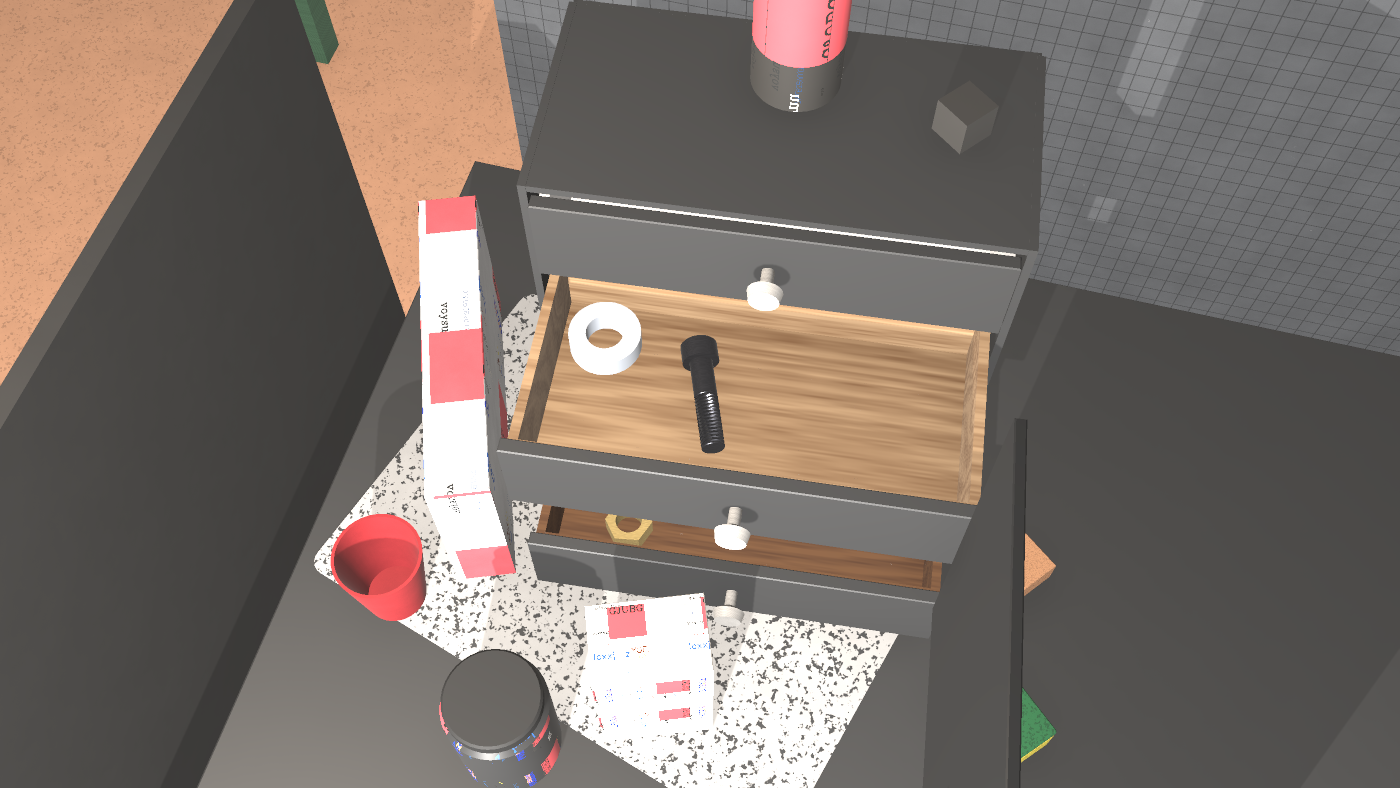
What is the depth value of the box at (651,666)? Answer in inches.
Approx. 40.9 in
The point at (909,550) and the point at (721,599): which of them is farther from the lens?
The point at (721,599)
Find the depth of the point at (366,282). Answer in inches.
Approx. 67.4 in
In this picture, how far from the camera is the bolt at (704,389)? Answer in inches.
Approx. 42.8 in
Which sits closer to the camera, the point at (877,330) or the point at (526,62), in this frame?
The point at (877,330)
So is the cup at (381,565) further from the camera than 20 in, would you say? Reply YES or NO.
YES
